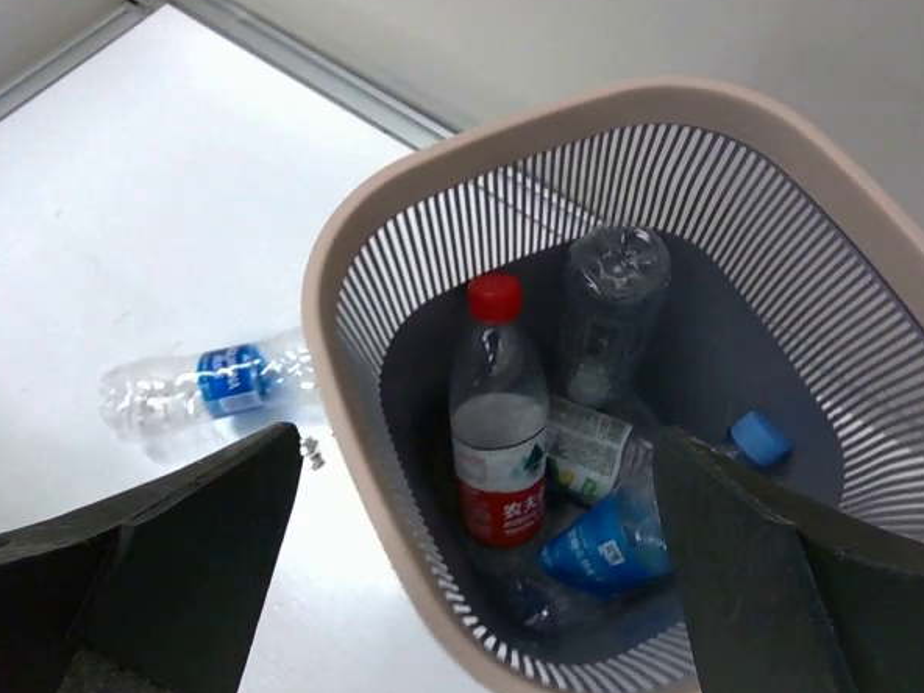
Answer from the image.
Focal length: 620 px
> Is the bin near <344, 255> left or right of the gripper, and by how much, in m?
left 0.06 m
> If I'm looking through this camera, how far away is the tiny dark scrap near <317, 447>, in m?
0.53 m
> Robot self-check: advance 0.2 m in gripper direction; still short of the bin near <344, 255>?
no
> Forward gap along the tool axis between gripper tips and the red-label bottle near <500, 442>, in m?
0.13 m
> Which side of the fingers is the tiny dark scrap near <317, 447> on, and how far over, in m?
left 0.15 m
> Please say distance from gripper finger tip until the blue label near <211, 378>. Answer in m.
0.41 m
